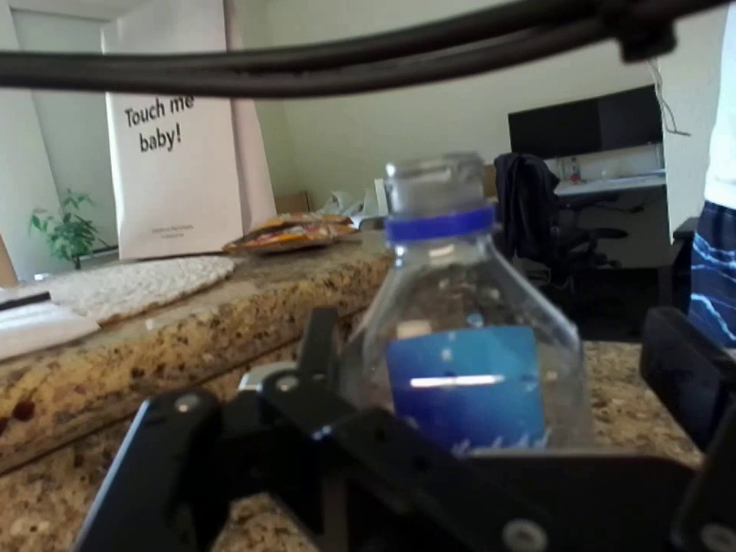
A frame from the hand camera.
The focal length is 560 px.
**Question:** farther from camera: pixel (616, 87) or pixel (367, 266)?
**Answer:** Pixel (616, 87)

**Question:** Quick one: pixel (612, 157) or pixel (371, 148), which is farther out from the camera?
**Answer:** Pixel (371, 148)

**Question:** How much extra depth does pixel (302, 27) have over pixel (648, 156) in meters?
**Answer:** 1.07 meters

**Question:** What is the distance between the camera and pixel (539, 121) in meters?
**Answer:** 4.09 meters

**Question:** How far from pixel (539, 121) is pixel (612, 157) in meters?
**Answer:** 0.58 meters

